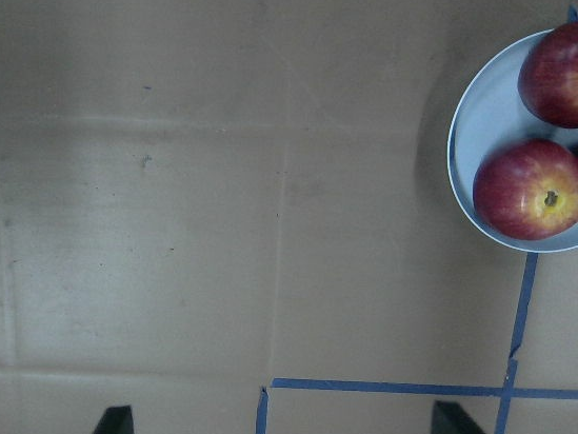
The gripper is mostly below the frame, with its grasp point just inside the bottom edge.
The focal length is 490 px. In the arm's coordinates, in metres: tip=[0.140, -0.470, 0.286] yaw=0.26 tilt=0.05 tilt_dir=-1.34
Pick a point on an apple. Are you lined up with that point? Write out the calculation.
Apple: pixel (525, 185)
Going straight down, the gripper lands at: (259, 255)
Gap right in the image ~ 0.196 m
Gap up in the image ~ 0.062 m
Image right, in the arm's axes = (cos(yaw), sin(yaw)) = (cos(0.26), sin(0.26)) = (0.966, 0.257)
Image up, in the arm's axes = (-sin(yaw), cos(yaw)) = (-0.257, 0.966)
Move = gap right * image right + gap up * image up = 0.196 * (0.966, 0.257) + 0.062 * (-0.257, 0.966) = (0.173, 0.110) m
Goal = tip + move = (0.140, -0.470) + (0.173, 0.110) = (0.313, -0.360) m
Distance to move = sqrt(0.173**2 + 0.110**2) = 0.205 m
Lined up (within 0.02 m)? 0.205 >= 0.02, so no
